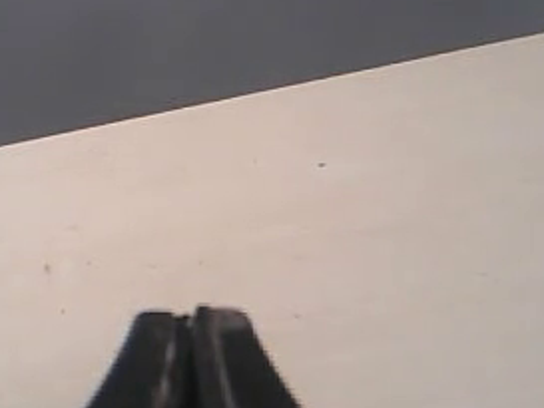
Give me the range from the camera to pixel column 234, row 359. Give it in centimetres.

Approximately 10 cm.

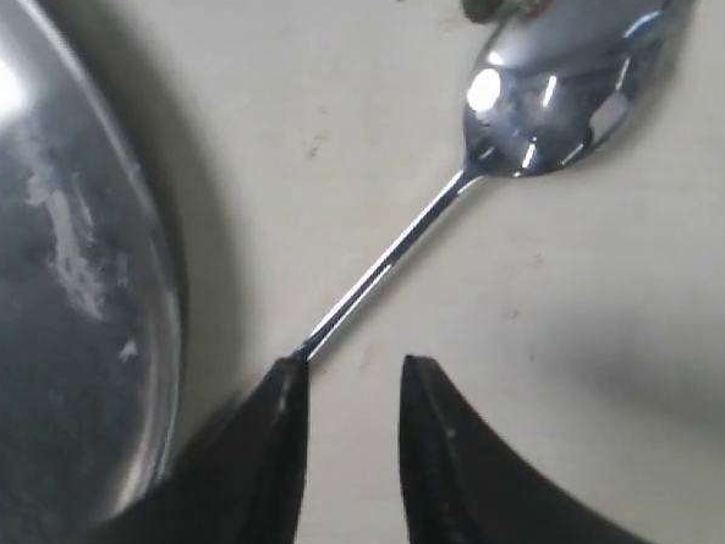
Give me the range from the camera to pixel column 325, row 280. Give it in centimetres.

Approximately 17 cm.

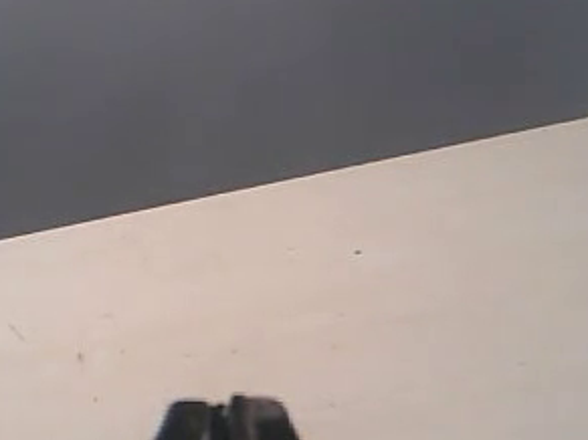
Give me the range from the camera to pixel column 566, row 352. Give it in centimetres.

Approximately 48 cm.

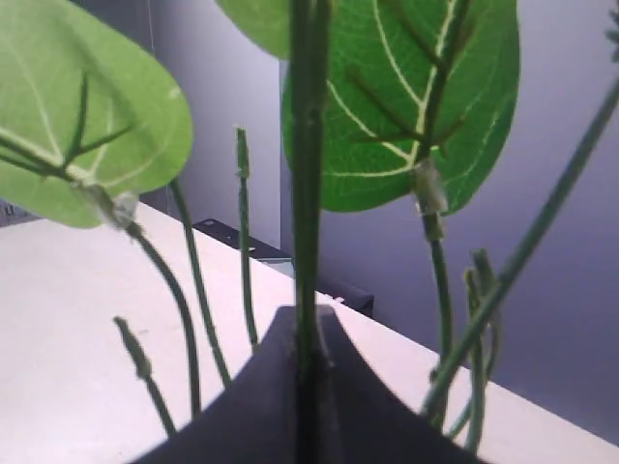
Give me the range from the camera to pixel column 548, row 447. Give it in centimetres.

Approximately 39 cm.

